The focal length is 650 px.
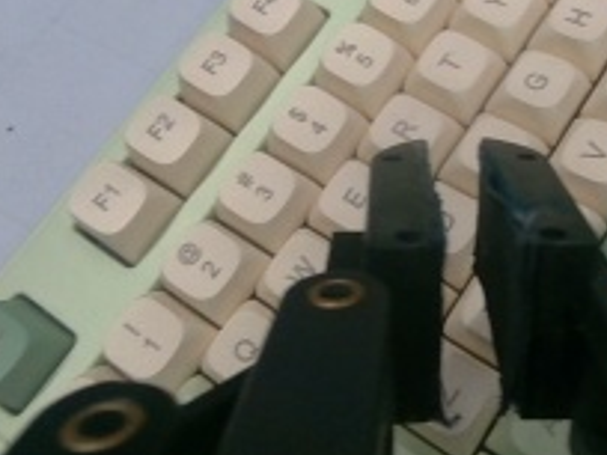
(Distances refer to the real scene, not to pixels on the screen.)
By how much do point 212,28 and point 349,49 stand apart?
0.124 feet

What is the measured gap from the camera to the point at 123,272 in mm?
151

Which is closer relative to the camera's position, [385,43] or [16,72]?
[385,43]

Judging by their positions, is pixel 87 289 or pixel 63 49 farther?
pixel 63 49

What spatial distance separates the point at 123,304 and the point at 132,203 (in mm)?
22

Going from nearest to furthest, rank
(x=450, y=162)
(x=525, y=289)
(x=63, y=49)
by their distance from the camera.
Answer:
(x=525, y=289) → (x=450, y=162) → (x=63, y=49)

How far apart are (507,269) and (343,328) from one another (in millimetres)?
28

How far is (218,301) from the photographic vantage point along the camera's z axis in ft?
0.45

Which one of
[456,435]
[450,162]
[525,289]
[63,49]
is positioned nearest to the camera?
[525,289]

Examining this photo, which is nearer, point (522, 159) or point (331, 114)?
point (522, 159)

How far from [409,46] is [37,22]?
0.15 meters

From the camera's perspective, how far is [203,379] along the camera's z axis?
0.14 m

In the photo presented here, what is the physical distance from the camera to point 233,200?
0.460ft

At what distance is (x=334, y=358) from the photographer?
0.07 metres

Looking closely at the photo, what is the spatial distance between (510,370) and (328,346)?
0.03 meters

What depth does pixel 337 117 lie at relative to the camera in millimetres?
141

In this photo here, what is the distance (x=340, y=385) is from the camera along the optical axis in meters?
0.06

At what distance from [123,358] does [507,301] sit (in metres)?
0.08

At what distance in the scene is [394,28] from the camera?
147 mm

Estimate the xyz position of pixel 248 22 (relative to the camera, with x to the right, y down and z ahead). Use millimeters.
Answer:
(-12, -47, 154)

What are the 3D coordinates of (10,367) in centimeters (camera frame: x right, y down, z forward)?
(-5.8, 2.8, 14.1)

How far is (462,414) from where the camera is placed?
0.371 ft

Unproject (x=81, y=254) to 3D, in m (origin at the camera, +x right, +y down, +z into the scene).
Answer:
(-0.049, 0.006, 0.156)
